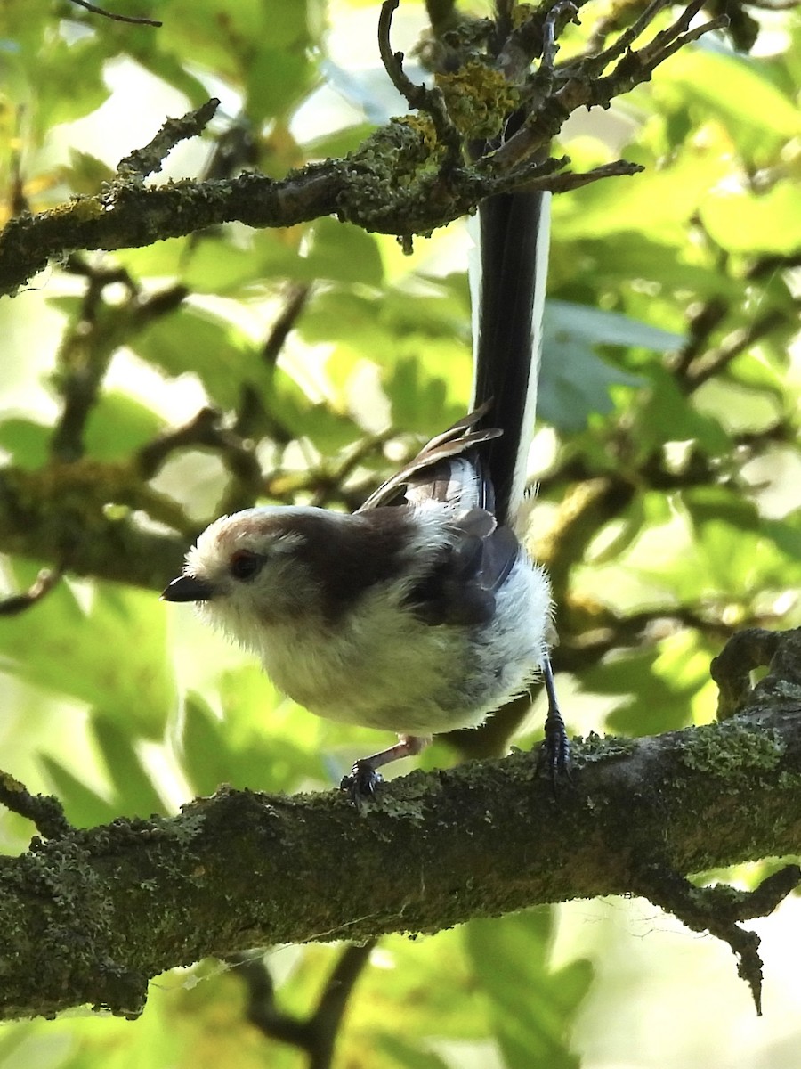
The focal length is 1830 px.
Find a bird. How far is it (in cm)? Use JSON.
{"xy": [413, 551], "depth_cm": 29.4}
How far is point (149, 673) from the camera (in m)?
0.29
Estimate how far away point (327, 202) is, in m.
0.21
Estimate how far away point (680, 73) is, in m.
0.28
